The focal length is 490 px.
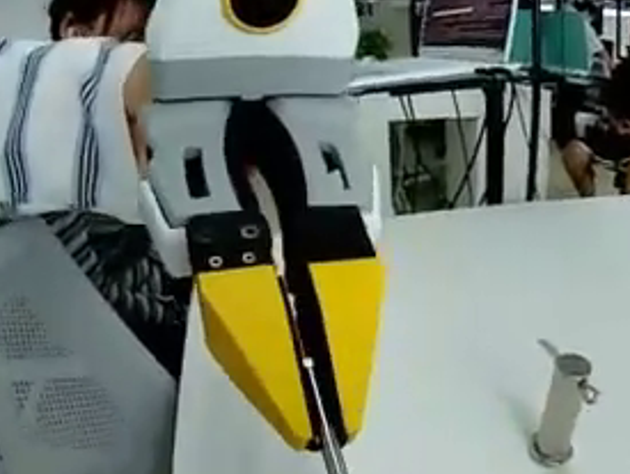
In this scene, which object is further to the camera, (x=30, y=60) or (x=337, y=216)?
(x=30, y=60)

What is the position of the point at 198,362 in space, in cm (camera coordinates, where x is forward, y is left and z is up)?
(35.1, 8.9, -9.4)

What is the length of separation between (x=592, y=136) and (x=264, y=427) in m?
2.444

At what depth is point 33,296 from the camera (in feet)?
0.862

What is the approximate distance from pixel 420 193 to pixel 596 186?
912 mm

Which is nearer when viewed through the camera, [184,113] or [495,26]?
[184,113]

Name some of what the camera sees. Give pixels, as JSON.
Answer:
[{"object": "cotter pin", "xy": [335, 454]}]

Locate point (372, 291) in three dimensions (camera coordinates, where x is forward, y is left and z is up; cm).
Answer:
(13.6, -1.6, -1.5)

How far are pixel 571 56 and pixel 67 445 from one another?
6.416 ft

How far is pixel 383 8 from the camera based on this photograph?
5.319 metres

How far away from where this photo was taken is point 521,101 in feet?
6.543

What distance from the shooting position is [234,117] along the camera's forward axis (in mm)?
183

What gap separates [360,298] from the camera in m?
0.134

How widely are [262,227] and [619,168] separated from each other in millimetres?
2361

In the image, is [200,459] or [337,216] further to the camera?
[200,459]

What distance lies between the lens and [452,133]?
7.623 feet

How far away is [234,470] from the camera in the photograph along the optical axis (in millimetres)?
250

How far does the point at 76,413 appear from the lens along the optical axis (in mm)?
250
